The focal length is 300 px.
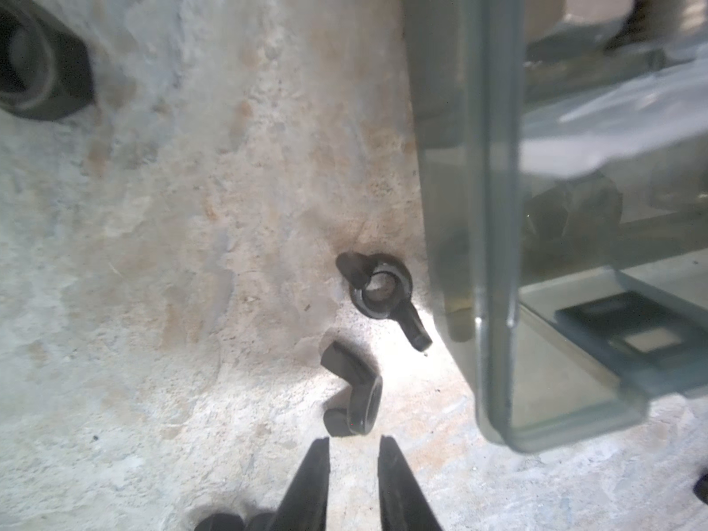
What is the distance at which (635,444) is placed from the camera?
0.484 ft

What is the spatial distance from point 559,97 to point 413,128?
1.69 inches

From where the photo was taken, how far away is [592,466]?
0.489ft

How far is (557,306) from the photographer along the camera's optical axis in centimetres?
9.7

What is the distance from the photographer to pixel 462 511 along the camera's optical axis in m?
0.149

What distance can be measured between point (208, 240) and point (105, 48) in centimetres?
4.8

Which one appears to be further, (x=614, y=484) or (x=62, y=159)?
(x=614, y=484)

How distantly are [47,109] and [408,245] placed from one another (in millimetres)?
98

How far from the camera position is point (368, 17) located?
0.259 ft

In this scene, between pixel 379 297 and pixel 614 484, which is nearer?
pixel 379 297

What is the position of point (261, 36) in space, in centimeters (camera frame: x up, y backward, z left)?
(5.4, -7.8, 2.3)

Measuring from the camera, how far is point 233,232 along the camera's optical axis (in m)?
0.092

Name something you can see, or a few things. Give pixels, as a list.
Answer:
- black wing nut [363,395]

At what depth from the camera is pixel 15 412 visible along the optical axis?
0.101m

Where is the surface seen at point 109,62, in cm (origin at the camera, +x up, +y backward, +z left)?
(4.7, -7.6, 6.0)

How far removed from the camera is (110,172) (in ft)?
0.271

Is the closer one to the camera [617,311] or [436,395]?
[617,311]

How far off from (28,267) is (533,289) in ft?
0.536
